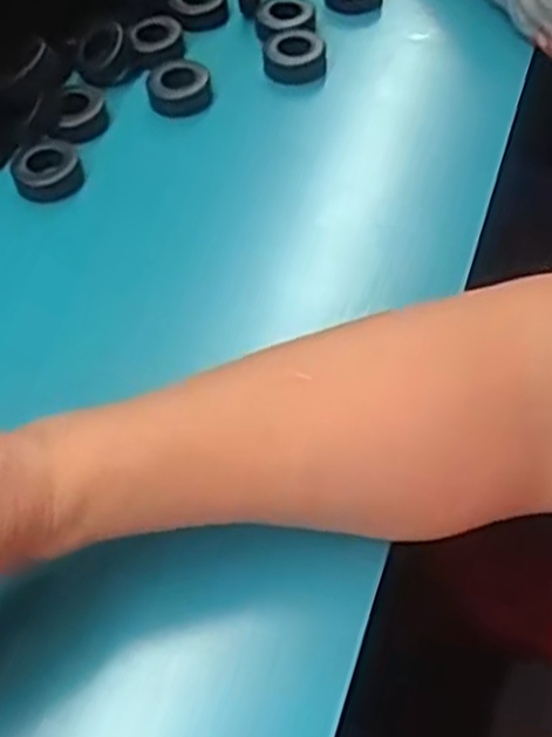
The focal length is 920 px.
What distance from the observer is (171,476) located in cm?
32.5

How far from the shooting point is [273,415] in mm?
328

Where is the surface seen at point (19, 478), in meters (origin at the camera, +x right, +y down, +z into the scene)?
(-0.084, 0.036, 0.300)

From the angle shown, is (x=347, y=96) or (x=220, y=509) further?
(x=347, y=96)

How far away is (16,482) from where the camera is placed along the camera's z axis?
0.299m

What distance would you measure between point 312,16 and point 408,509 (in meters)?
0.355

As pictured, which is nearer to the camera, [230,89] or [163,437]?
[163,437]

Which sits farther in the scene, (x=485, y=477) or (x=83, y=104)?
(x=83, y=104)

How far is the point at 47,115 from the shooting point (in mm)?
519

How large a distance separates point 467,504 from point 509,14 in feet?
1.185

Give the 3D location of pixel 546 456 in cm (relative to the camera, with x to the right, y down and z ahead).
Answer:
(9.4, 3.0, 32.4)

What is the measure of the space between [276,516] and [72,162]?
0.261 metres

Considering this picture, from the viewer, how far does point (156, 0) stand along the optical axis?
0.583m

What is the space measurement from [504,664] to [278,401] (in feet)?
0.900

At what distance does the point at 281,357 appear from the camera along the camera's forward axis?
0.345 m

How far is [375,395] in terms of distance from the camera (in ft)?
1.067

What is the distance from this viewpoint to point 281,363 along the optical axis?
1.117 feet

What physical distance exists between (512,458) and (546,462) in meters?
0.011

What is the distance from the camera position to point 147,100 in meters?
0.546

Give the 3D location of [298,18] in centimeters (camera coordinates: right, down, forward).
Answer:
(1.4, -22.1, 56.9)
